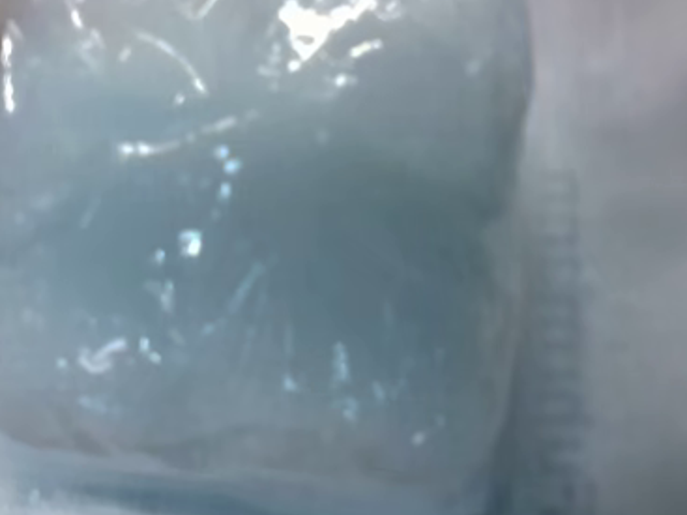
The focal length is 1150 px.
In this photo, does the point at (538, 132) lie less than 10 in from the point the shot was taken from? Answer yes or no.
Yes.
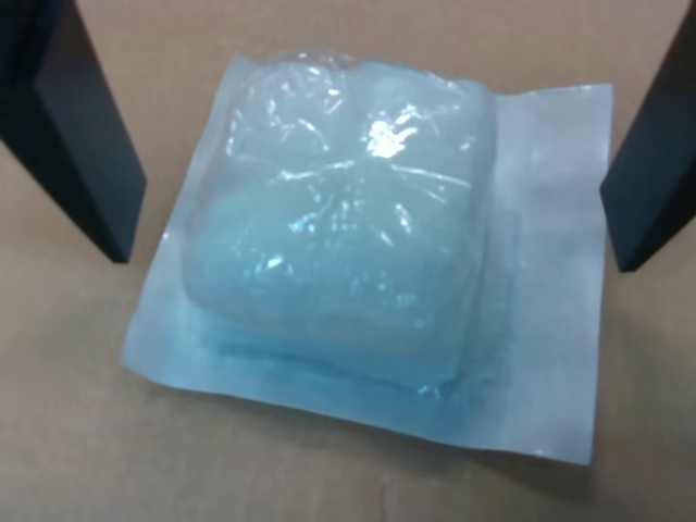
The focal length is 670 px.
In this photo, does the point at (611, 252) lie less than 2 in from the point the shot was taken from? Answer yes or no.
No.
